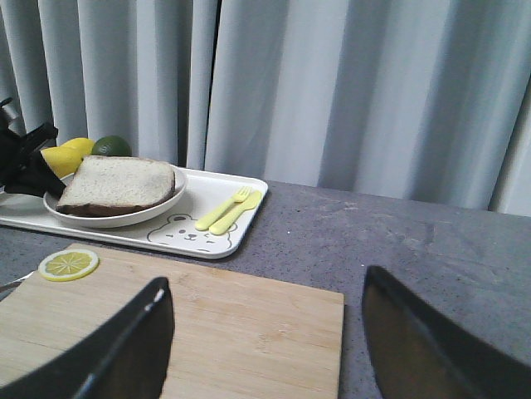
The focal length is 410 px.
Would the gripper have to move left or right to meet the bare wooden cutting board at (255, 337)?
Left for the bare wooden cutting board at (255, 337).
